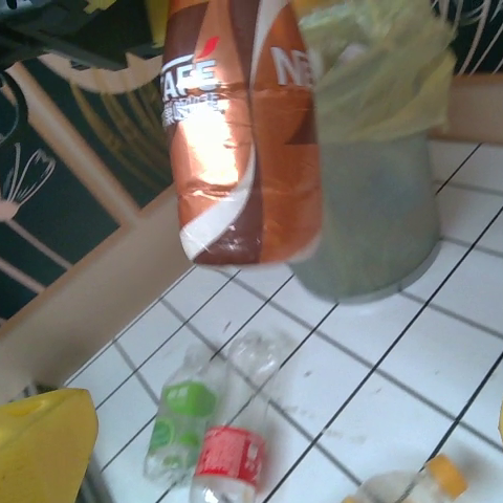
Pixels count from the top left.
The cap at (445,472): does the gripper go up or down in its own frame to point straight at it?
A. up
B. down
B
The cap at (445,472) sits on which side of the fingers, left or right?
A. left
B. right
B
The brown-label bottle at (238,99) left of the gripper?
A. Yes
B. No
A
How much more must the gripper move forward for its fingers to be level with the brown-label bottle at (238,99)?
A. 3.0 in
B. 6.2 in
A
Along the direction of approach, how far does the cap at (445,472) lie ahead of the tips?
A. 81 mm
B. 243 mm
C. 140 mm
C
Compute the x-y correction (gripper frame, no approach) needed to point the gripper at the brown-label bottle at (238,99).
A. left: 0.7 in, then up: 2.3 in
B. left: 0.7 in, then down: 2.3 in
A
